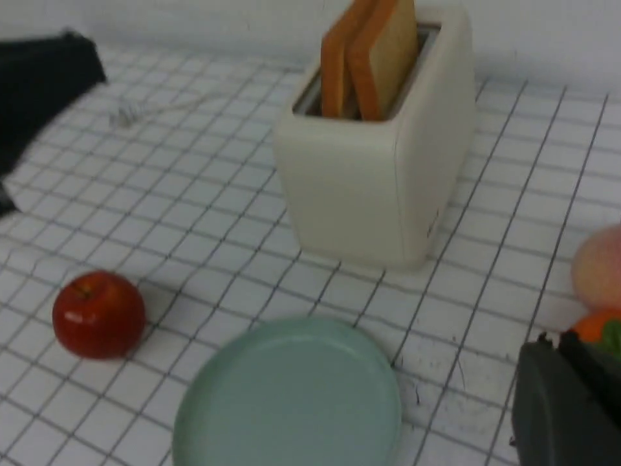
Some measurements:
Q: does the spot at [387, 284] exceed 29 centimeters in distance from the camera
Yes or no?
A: Yes
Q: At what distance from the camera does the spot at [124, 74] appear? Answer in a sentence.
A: In camera coordinates, the spot at [124, 74] has a depth of 101 centimeters.
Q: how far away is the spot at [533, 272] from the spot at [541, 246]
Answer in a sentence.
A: The real-world distance between the spot at [541, 246] and the spot at [533, 272] is approximately 3 centimeters.
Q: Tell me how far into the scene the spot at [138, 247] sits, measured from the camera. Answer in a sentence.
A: From the viewpoint of this photo, the spot at [138, 247] is 69 centimeters away.
